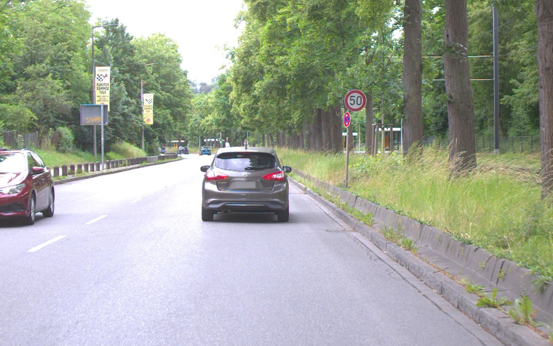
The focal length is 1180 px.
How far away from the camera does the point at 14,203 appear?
72.9 feet

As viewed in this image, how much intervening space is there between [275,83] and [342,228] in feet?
118

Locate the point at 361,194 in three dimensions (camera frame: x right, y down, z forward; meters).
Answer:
(2.04, 0.50, 28.22)

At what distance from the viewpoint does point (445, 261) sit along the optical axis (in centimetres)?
1431

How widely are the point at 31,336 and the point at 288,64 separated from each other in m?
43.4

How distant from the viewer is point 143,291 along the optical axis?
12.3 metres

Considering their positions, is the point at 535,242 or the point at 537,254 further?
the point at 535,242

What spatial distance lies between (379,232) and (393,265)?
3.87 meters

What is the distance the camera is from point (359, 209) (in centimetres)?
2493

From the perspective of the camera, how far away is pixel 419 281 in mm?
13697

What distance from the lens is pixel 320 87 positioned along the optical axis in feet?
191

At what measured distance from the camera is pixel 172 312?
10.7m

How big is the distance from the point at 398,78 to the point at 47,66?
4358 centimetres

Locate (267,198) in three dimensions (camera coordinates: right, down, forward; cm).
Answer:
(-17, 48, 2257)

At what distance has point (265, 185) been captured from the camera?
2257cm

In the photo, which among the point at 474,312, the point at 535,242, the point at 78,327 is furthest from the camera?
the point at 535,242

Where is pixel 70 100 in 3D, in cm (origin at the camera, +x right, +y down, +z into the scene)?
(-1399, -485, 7953)

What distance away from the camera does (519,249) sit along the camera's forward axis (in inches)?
470

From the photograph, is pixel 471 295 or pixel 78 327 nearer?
pixel 78 327

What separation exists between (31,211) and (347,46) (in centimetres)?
3213

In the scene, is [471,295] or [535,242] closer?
[471,295]

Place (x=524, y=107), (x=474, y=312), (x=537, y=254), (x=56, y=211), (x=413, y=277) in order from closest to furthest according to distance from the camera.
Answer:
(x=474, y=312) → (x=537, y=254) → (x=413, y=277) → (x=56, y=211) → (x=524, y=107)

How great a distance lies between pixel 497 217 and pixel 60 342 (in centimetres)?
835
